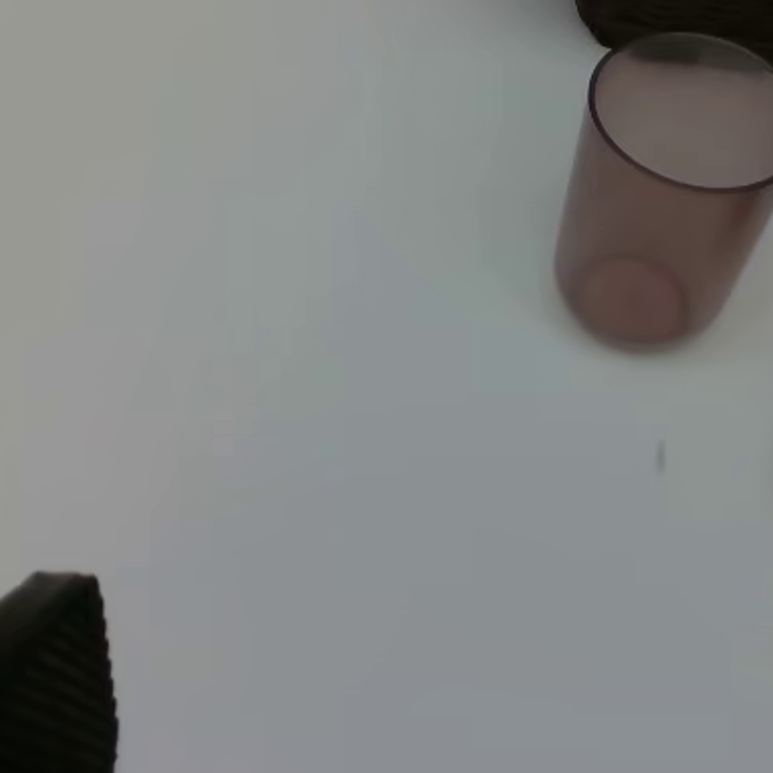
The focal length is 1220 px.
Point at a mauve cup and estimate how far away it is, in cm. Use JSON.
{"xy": [695, 134], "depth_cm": 40.5}
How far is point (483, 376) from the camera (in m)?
0.423
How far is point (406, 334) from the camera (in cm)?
42.9
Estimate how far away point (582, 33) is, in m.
0.530
